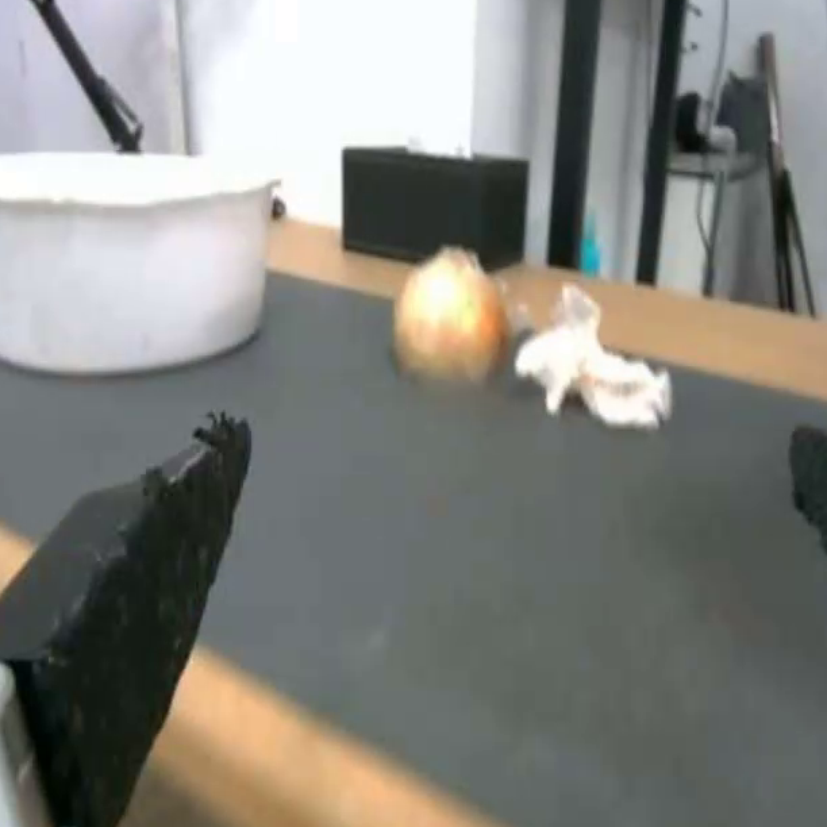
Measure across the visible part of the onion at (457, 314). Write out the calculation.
Actual size ~ 8.1 cm
Endpoints: (395, 314), (506, 314)
Size in pixels = 506 - 395 = 111 px
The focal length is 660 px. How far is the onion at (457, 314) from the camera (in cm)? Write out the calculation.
Depth = focal length * actual size / size in pixels = 660 * 8.1 / 111 = 48.2 cm
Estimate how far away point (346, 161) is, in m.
0.85
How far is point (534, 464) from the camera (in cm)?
37.5
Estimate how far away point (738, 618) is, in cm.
27.3
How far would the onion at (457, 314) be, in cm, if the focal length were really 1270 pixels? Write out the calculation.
Depth = focal length * actual size / size in pixels = 1270 * 8.1 / 111 = 92.7 cm
